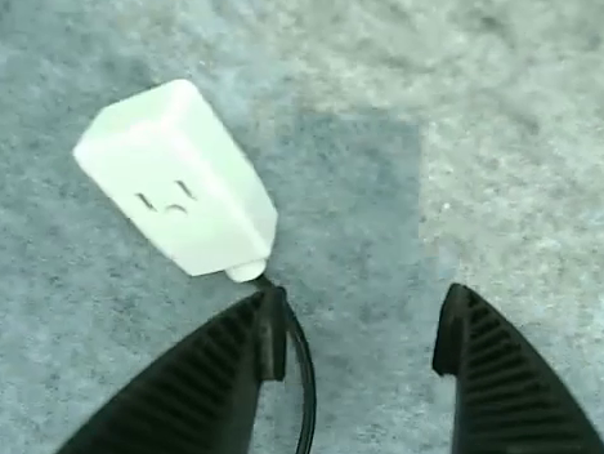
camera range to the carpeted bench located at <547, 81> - 137 millimetres.
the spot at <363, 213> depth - 164 millimetres.
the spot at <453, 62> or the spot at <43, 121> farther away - The spot at <43, 121>.
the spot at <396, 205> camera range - 161 millimetres.
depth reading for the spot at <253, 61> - 143 millimetres.
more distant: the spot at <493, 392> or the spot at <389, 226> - The spot at <389, 226>.
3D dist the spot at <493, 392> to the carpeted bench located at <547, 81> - 81 millimetres.
